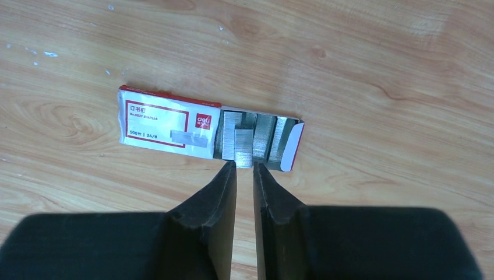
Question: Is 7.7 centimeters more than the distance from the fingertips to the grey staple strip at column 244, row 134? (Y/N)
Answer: Y

